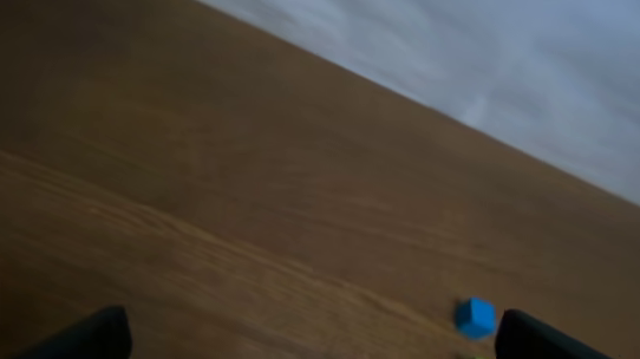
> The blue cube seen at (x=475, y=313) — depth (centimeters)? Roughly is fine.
37
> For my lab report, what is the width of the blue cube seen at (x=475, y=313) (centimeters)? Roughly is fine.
4
